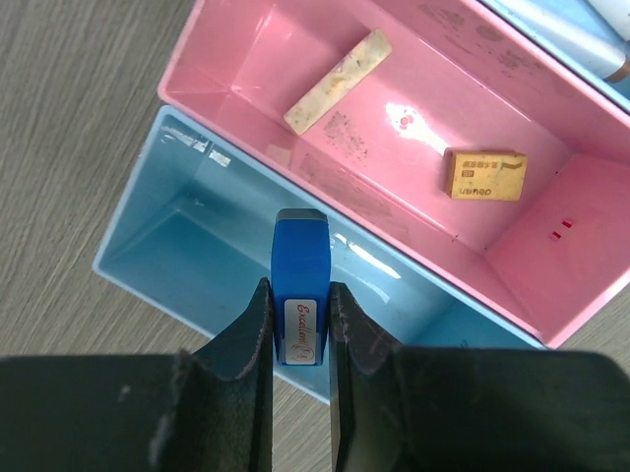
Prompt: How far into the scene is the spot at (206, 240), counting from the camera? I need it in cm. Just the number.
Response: 20.5

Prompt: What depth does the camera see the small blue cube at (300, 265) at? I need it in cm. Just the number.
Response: 11.7

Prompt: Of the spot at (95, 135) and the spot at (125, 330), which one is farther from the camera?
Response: spot at (125, 330)

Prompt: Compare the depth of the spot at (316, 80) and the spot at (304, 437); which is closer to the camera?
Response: spot at (316, 80)

